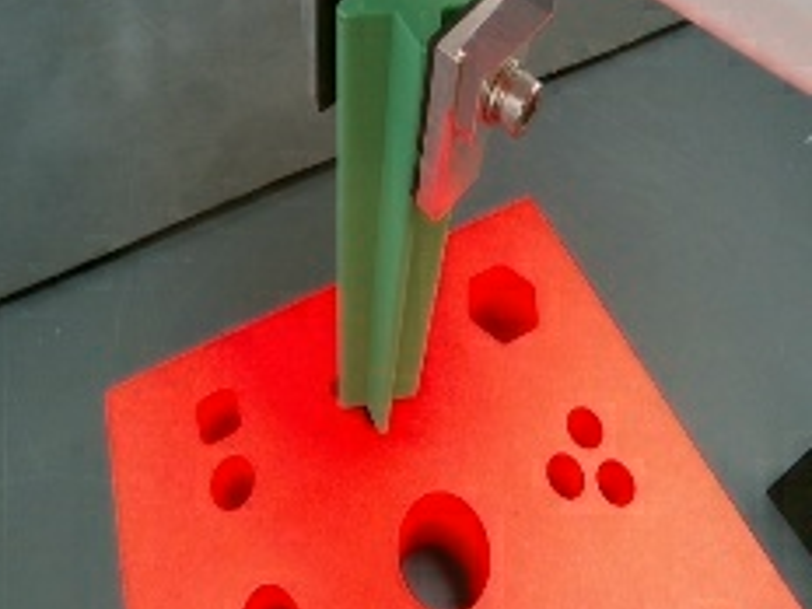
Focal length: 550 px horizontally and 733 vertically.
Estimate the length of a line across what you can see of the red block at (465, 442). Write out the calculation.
Actual size ≈ 24.5 cm
Edge pixels: (113, 442), (687, 442)
Size in pixels = 687 - 113 = 574 px
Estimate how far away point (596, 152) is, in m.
0.387
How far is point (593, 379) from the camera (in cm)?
24.5
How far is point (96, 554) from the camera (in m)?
0.262
